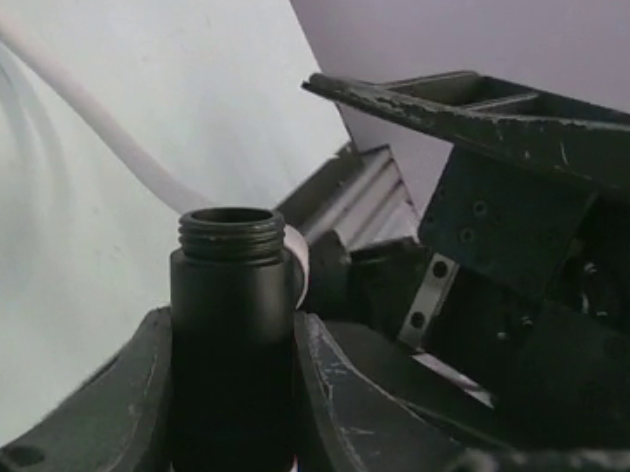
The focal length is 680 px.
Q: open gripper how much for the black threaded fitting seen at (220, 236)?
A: 20 millimeters
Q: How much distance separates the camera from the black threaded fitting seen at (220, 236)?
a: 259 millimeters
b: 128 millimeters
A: b
